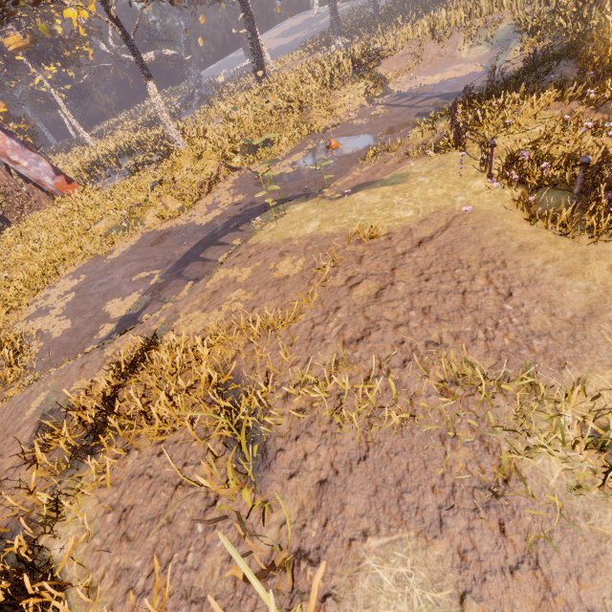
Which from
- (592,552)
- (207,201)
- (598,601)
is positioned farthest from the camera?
(207,201)

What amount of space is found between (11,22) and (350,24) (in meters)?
46.1

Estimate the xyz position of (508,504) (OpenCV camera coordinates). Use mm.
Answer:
(1876, 1840, 2838)

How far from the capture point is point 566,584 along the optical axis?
2.39m

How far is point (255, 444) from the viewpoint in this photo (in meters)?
3.44

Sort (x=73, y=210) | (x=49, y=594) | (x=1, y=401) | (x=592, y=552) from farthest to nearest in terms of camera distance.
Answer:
(x=73, y=210) > (x=1, y=401) > (x=49, y=594) > (x=592, y=552)

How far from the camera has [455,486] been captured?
3.05 m

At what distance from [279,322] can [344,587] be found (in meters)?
3.58

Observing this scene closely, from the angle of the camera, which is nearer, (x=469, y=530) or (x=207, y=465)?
(x=469, y=530)

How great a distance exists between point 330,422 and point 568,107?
10.1m

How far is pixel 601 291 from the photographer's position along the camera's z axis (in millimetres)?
4250

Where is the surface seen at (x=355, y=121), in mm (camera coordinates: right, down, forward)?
(2769, -10349, 17203)

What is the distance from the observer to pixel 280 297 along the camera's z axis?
20.4 feet

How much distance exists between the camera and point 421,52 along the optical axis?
21406 millimetres

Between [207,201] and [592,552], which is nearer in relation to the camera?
[592,552]

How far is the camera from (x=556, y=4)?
1486cm

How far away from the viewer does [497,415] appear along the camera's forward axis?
11.2 feet

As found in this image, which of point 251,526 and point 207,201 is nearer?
point 251,526

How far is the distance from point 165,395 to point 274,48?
92.6 m

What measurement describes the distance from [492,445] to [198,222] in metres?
12.3

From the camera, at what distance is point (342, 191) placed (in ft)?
33.2

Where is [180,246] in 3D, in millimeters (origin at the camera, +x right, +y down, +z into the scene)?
(-4610, -2191, 11219)

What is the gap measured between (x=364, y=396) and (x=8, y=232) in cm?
2588
